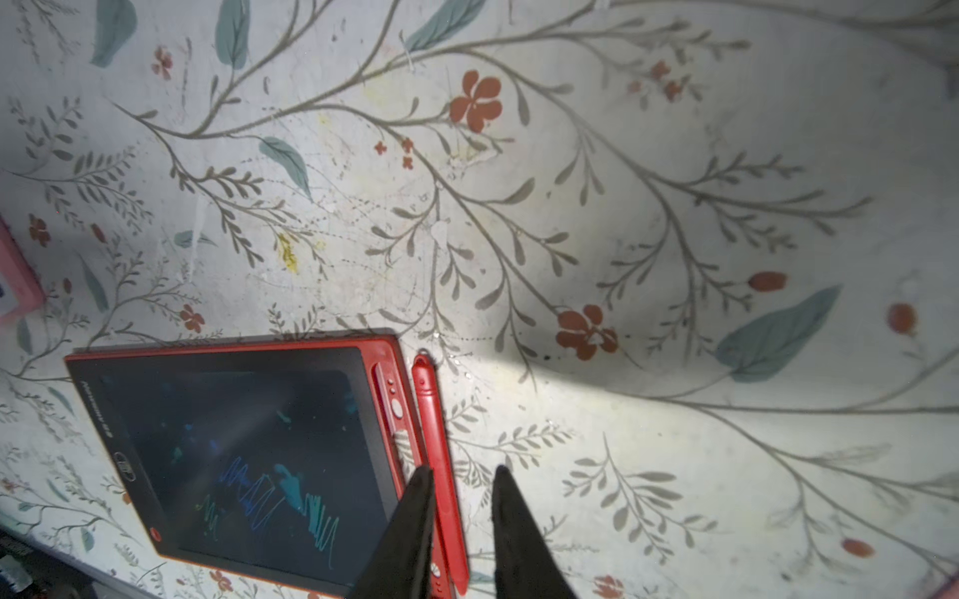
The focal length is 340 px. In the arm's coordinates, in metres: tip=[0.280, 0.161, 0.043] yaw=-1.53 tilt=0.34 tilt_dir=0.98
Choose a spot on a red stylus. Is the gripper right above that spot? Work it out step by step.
Red stylus: pixel (424, 373)
Going straight down, the gripper lands at: (492, 411)
Offset right in the picture ≈ -0.026 m
Offset up in the picture ≈ 0.012 m
Picture right, in the arm's axes = (cos(yaw), sin(yaw)) = (cos(-1.53), sin(-1.53)) = (0.041, -0.999)
Picture up, in the arm's axes = (-sin(yaw), cos(yaw)) = (0.999, 0.041)
Move = offset right × picture right + offset up × picture up = -0.026 × (0.041, -0.999) + 0.012 × (0.999, 0.041) = (0.011, 0.026) m
New position = tip + move = (0.280, 0.161) + (0.011, 0.026) = (0.291, 0.187) m
Distance to move = √(0.011² + 0.026²) = 0.028 m
Lined up (within 0.02 m)? 0.028 ≥ 0.02, so no
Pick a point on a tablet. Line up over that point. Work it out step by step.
Tablet: pixel (247, 435)
Going straight down, the gripper lands at: (492, 411)
Offset right in the picture ≈ -0.123 m
Offset up in the picture ≈ -0.035 m
Picture right, in the arm's axes = (cos(yaw), sin(yaw)) = (cos(-1.53), sin(-1.53)) = (0.041, -0.999)
Picture up, in the arm's axes = (-sin(yaw), cos(yaw)) = (0.999, 0.041)
Move = offset right × picture right + offset up × picture up = -0.123 × (0.041, -0.999) + (-0.035) × (0.999, 0.041) = (-0.040, 0.121) m
New position = tip + move = (0.280, 0.161) + (-0.040, 0.121) = (0.240, 0.282) m
Distance to move = √((-0.040)² + 0.121²) = 0.127 m
Lined up already (within 0.02 m)? 0.127 ≥ 0.02, so no
